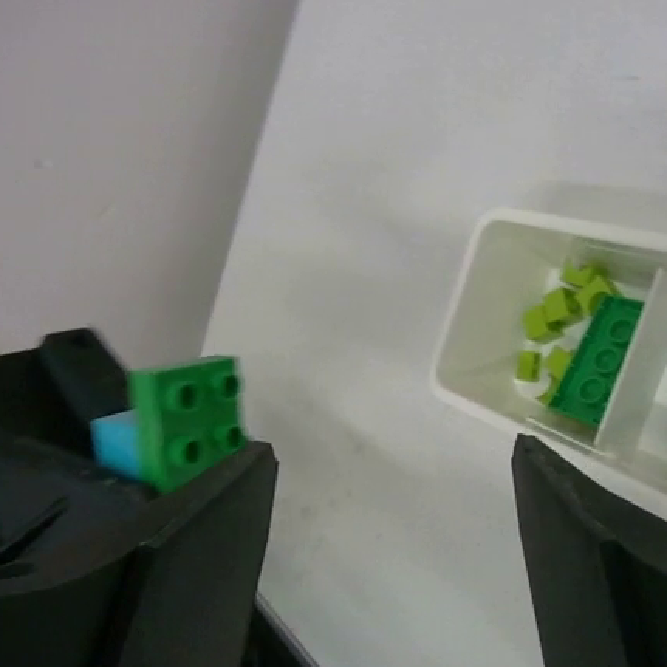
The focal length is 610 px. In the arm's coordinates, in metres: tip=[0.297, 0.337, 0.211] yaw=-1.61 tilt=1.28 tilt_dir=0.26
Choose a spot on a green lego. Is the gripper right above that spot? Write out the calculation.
Green lego: at (186, 403)
Spot straight below the gripper: (650, 487)
Gap right in the picture ≈ -0.055 m
Gap up in the picture ≈ 0.017 m
Picture right, in the arm's axes = (cos(yaw), sin(yaw)) = (cos(-1.61), sin(-1.61)) = (-0.039, -0.999)
Picture up, in the arm's axes = (-sin(yaw), cos(yaw)) = (0.999, -0.039)
Move = gap right · picture right + gap up · picture up = -0.055 · (-0.039, -0.999) + 0.017 · (0.999, -0.039) = (0.019, 0.054) m
New position = tip + move = (0.297, 0.337) + (0.019, 0.054) = (0.316, 0.391) m
Distance to move = √(0.019² + 0.054²) = 0.057 m
Lined up (within 0.02 m)? 0.057 ≥ 0.02, so no
